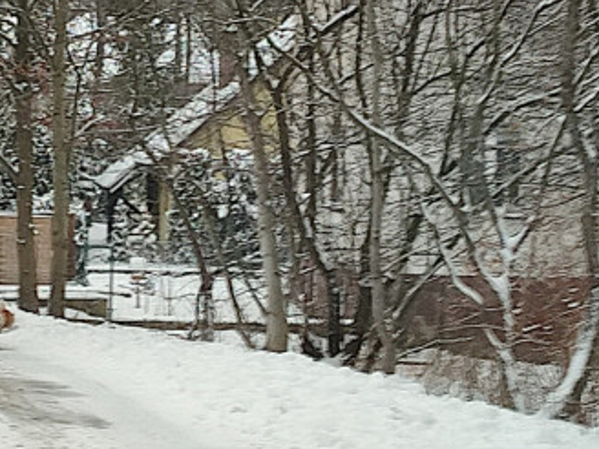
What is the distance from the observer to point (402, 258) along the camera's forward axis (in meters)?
15.4

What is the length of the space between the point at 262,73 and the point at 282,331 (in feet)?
9.07

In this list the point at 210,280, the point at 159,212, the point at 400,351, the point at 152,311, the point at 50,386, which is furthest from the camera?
the point at 159,212

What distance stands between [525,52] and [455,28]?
1.01 m

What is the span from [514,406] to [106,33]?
384 inches

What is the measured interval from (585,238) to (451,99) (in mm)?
4351

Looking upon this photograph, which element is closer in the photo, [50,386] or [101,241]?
[50,386]

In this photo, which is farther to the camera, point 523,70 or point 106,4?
point 106,4

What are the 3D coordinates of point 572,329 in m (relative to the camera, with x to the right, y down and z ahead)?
(1.99, 0.77, 12.41)

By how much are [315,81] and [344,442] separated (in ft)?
19.1

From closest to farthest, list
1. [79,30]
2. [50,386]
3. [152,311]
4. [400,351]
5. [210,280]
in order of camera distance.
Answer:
[50,386] → [400,351] → [210,280] → [79,30] → [152,311]

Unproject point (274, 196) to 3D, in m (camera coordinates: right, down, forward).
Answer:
(-0.26, -0.30, 17.39)

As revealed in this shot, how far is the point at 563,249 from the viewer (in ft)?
45.4

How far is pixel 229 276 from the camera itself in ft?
60.0

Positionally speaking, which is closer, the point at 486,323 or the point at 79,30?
the point at 486,323

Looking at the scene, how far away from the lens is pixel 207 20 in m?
16.3

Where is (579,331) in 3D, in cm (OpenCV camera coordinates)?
(191, 73, 1159)

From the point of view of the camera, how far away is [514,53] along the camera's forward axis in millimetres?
13502

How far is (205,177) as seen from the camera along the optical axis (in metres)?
19.0

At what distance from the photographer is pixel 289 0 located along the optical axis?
1576cm

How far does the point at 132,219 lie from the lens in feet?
129

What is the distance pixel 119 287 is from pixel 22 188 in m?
13.6

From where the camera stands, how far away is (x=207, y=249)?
77.1ft
